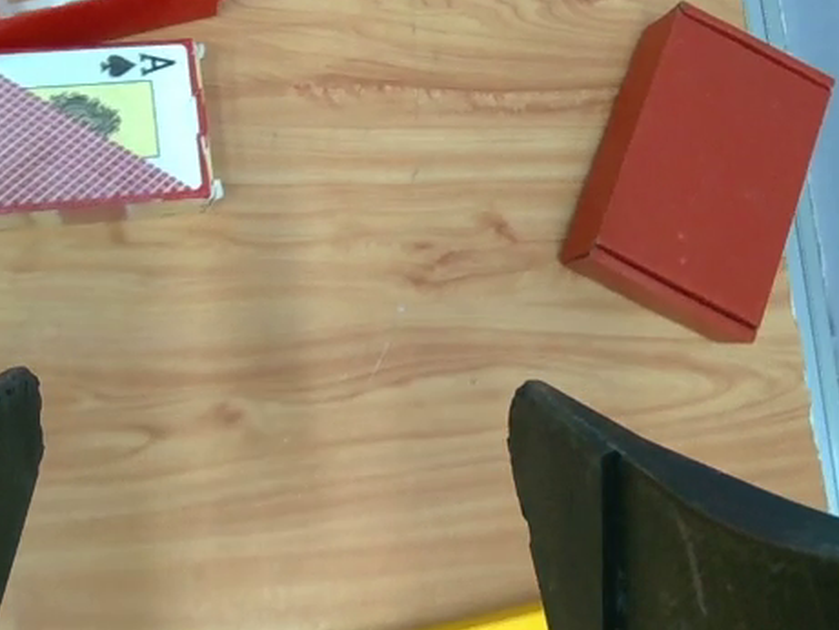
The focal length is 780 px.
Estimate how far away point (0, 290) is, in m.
0.300
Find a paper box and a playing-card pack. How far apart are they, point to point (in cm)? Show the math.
Paper box: pixel (697, 170), depth ≈ 33.0 cm
Playing-card pack: pixel (86, 128), depth ≈ 29.5 cm
Difference in the image plane ≈ 25.0 cm
Depth difference = 33.0 − 29.5 = 3.5 cm
Distance = √(difference in the image plane² + depth difference²) = √(25.0² + 3.5²) = 25.2 cm
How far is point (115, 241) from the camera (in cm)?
31.0
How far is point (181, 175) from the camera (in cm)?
29.8
